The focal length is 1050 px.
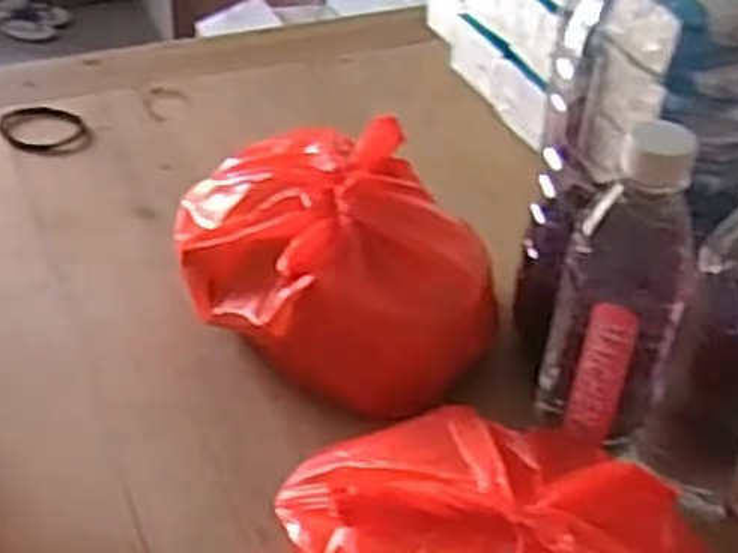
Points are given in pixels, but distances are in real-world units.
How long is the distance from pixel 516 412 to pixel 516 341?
0.151 feet

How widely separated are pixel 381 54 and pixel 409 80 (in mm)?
53

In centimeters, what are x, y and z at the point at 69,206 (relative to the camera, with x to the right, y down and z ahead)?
(-23.1, -5.4, 80.0)

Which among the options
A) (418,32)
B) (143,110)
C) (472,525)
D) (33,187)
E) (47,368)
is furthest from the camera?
(418,32)

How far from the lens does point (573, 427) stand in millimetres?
577

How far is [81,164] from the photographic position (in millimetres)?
847

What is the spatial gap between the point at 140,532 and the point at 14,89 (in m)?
0.505

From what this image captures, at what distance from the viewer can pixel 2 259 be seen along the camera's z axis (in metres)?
0.744

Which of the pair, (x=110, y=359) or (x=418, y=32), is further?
(x=418, y=32)

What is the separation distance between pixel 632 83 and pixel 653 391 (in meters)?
0.286

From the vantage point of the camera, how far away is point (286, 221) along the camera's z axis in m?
0.638

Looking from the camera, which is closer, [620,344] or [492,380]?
[620,344]

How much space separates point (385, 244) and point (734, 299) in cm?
20.1

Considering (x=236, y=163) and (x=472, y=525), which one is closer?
(x=472, y=525)

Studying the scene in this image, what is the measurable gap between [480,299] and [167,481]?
0.698 feet

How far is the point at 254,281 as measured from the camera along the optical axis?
0.655 metres

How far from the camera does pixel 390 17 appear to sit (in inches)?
43.05

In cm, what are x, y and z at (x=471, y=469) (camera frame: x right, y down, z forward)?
(5.0, 9.5, 51.8)

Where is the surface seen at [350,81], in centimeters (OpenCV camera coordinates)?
(-1.7, -18.3, 98.4)

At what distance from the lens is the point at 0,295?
2.350 feet

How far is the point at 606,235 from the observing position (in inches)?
20.86

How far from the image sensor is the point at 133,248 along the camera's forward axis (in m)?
0.762

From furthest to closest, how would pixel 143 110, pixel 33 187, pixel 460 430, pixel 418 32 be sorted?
pixel 418 32 → pixel 143 110 → pixel 33 187 → pixel 460 430
